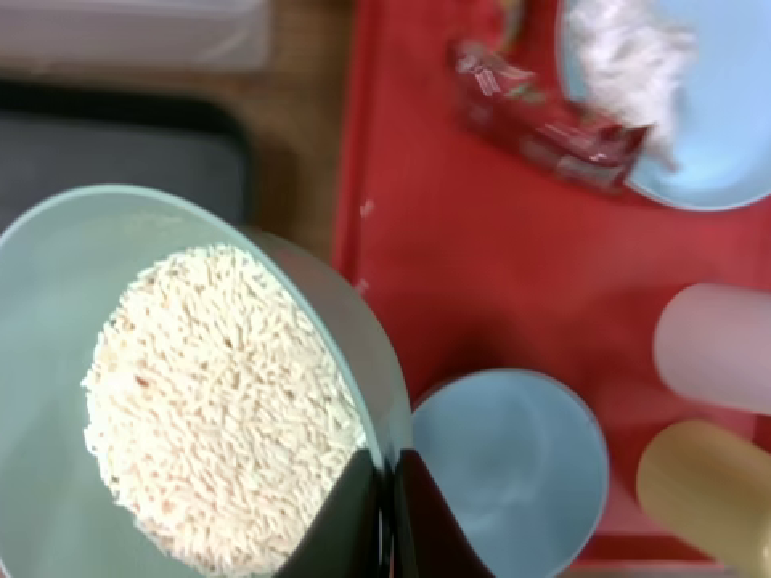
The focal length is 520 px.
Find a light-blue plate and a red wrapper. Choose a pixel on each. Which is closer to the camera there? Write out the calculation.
Light-blue plate: at (763, 97), depth ≈ 32.0 cm
Red wrapper: at (542, 126), depth ≈ 26.3 cm
Compare the depths: 26.3 < 32.0
Answer: red wrapper
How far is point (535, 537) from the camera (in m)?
0.287
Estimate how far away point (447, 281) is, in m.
0.302
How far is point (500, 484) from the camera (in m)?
0.310
